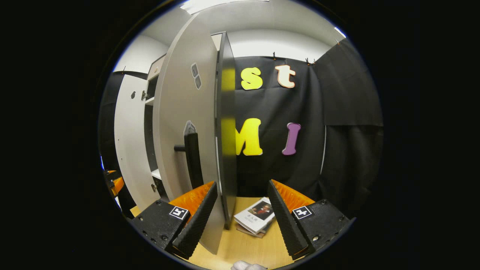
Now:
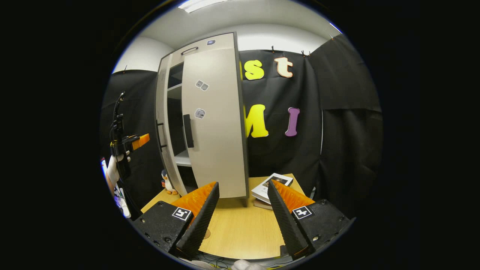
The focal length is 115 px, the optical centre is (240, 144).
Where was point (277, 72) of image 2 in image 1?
[277, 82]
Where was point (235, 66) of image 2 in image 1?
[216, 72]
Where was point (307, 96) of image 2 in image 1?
[310, 109]
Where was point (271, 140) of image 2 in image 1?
[266, 159]
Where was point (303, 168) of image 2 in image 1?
[299, 188]
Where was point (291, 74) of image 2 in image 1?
[293, 84]
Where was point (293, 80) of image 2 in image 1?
[295, 91]
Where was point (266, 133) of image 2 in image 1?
[260, 151]
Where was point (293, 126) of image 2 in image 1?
[292, 144]
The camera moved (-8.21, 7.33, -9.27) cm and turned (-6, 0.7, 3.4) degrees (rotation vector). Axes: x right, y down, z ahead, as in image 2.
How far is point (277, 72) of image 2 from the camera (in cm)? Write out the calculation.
Match in image 1: (277, 82)
Lens distortion: too large to triangulate
Depth ≈ 85.2 cm
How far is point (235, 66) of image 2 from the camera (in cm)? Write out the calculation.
Match in image 1: (216, 72)
Lens distortion: too large to triangulate
Depth ≈ 36.7 cm
